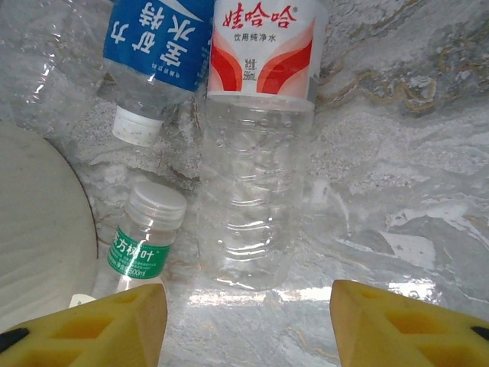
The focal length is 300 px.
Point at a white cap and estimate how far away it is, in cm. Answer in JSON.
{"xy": [134, 129], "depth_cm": 19.3}
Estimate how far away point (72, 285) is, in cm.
25.3
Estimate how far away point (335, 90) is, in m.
0.19
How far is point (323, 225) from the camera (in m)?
0.21
